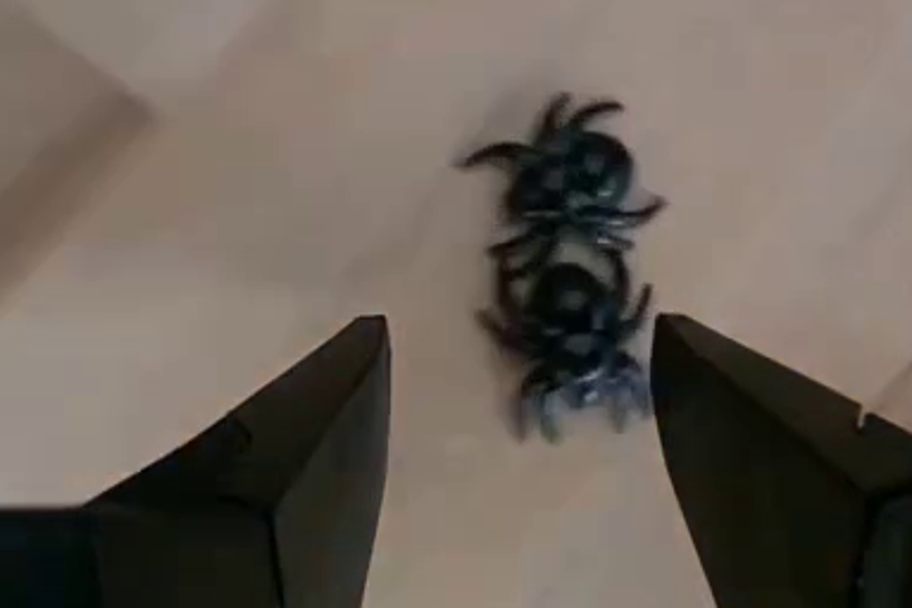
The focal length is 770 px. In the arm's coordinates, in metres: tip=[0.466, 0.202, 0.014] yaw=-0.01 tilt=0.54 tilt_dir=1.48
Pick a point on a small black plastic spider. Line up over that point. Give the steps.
Small black plastic spider: pixel (570, 330)
Going straight down, the gripper lands at: (520, 345)
Error right in the picture ≈ 0.008 m
Error up in the picture ≈ 0.003 m
Picture right, in the arm's axes = (cos(yaw), sin(yaw)) = (cos(-0.01), sin(-0.01)) = (1.000, -0.010)
Picture up, in the arm's axes = (-sin(yaw), cos(yaw)) = (0.010, 1.000)
Move = error right * picture right + error up * picture up = 0.008 * (1.000, -0.010) + 0.003 * (0.010, 1.000) = (0.008, 0.003) m
Target = tip + move = (0.466, 0.202) + (0.008, 0.003) = (0.474, 0.205) m
Distance to move = sqrt(0.008^2 + 0.003^2) = 0.009 m
Lined up already (within 0.02 m)? 0.009 < 0.02, so yes
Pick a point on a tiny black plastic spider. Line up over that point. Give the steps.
Tiny black plastic spider: pixel (575, 168)
Going straight down, the gripper lands at: (520, 345)
Error right in the picture ≈ 0.009 m
Error up in the picture ≈ 0.029 m
Picture right, in the arm's axes = (cos(yaw), sin(yaw)) = (cos(-0.01), sin(-0.01)) = (1.000, -0.010)
Picture up, in the arm's axes = (-sin(yaw), cos(yaw)) = (0.010, 1.000)
Move = error right * picture right + error up * picture up = 0.009 * (1.000, -0.010) + 0.029 * (0.010, 1.000) = (0.009, 0.029) m
Target = tip + move = (0.466, 0.202) + (0.009, 0.029) = (0.475, 0.231) m
Distance to move = sqrt(0.009^2 + 0.029^2) = 0.030 m
Lined up already (within 0.02 m)? 0.030 >= 0.02, so no
